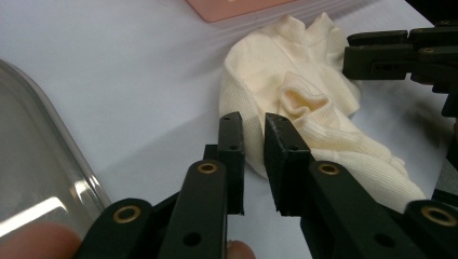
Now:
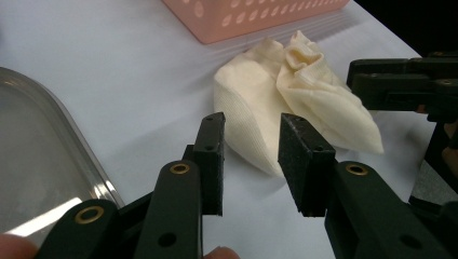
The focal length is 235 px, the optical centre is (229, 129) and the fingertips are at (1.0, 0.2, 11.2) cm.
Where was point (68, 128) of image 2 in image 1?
[49, 120]
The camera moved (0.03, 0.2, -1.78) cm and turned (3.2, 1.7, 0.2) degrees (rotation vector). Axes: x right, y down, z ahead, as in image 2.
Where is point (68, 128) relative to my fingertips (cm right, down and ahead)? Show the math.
In image 1: (49, 120)
Lens distortion: small
Without the rotation = (49, 120) rotated by (-3.2, -1.7, -0.2) degrees = (38, 134)
Shift in x = 38 - 68 = -30 px
Pixels from centre = 38 - 229 = -191 px
Depth = (focal length * move right - pixels from centre * move ahead) / shift = (235 * 0.03 - (-191) * (-1.78)) / (-30) = (7.05 - 339.98) / (-30) = -332.93 / (-30) = 11.1 cm
Right of the camera = (x - centre x) * depth / focal length = (68 - 229) * 11.1 / 235 = -7.6 cm
Down from the camera = (y - centre y) * depth / focal length = (128 - 129) * 11.1 / 235 = 0.0 cm
From the fingertips = (right, down, depth) - fingertips = (-7.6, 0.0, 11.1) - (1.0, 0.2, 11.2) = (-8.6, -0.2, -0.1) cm
Between the fingers? no
